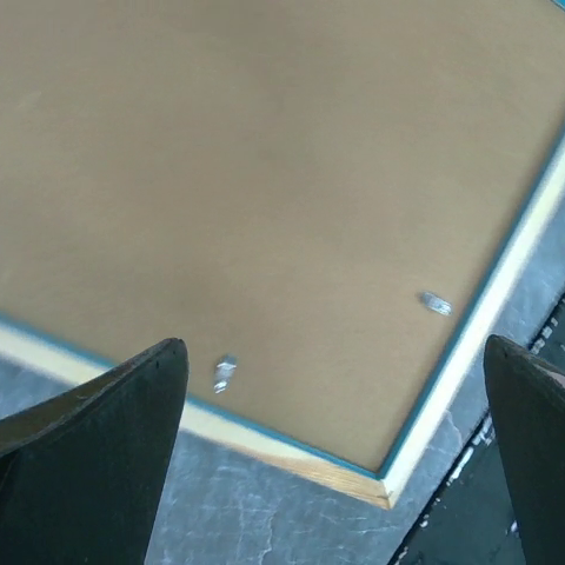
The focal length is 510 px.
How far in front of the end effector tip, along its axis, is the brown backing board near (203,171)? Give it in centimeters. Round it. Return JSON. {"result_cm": 14}
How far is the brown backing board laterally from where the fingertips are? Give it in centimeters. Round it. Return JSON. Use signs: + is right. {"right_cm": -7}
